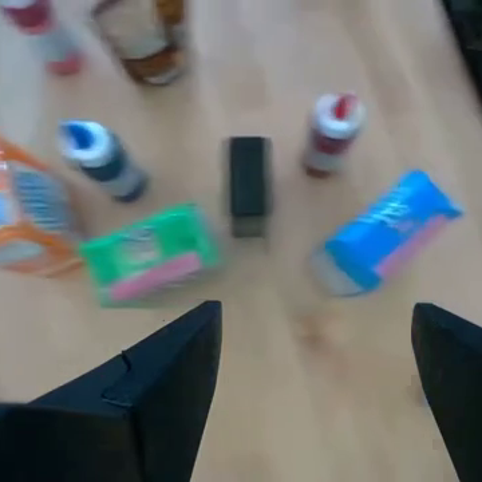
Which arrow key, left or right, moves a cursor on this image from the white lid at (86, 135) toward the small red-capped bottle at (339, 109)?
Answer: Right.
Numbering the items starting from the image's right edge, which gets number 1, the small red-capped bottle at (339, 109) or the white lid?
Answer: The small red-capped bottle.
